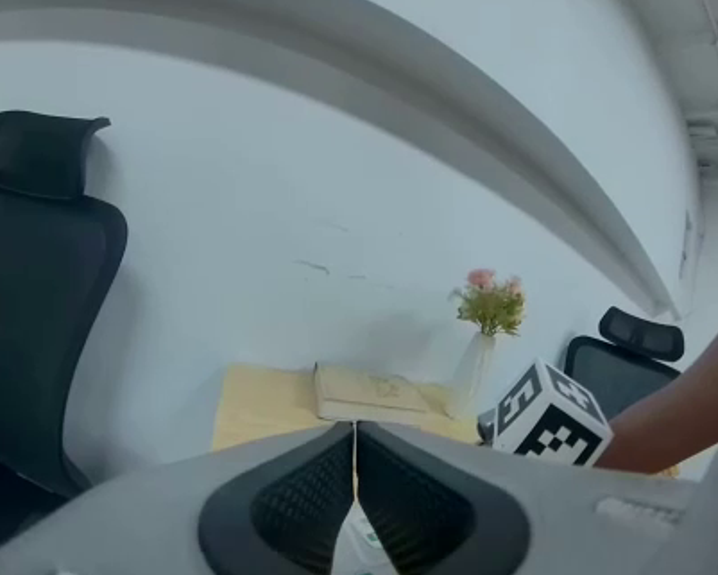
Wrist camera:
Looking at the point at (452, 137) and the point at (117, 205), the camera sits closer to the point at (117, 205).
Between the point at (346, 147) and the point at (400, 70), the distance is 24.1 cm.
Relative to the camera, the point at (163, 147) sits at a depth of 42.9 cm.
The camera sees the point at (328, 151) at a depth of 54.0 cm.
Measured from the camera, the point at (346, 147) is 55.1 cm away.
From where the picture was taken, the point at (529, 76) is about 49.4 cm away.
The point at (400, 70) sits 53.3 cm from the camera.
